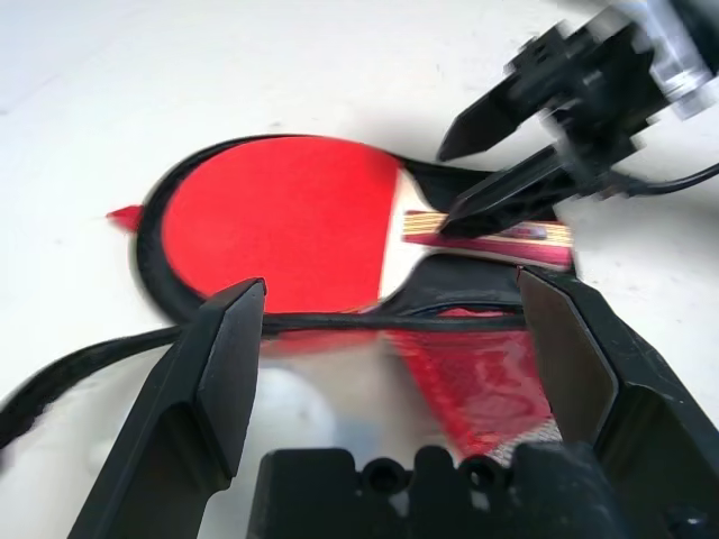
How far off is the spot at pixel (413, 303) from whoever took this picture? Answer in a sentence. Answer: Along the camera's viewing axis, the spot at pixel (413, 303) is 25.8 cm out.
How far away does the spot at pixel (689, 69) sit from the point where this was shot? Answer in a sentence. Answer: Relative to the camera, the spot at pixel (689, 69) sits at a depth of 22.6 cm.
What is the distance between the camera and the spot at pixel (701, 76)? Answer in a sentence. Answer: The estimated depth of the spot at pixel (701, 76) from the camera is 22.6 cm.
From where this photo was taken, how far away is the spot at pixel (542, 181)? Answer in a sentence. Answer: The depth of the spot at pixel (542, 181) is 24.8 cm.
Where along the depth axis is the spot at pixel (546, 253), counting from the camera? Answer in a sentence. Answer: Measured from the camera, the spot at pixel (546, 253) is 27.8 cm away.
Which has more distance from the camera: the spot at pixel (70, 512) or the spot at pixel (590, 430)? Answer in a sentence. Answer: From the camera's viewpoint, the farther of the spot at pixel (590, 430) and the spot at pixel (70, 512) is the spot at pixel (70, 512).
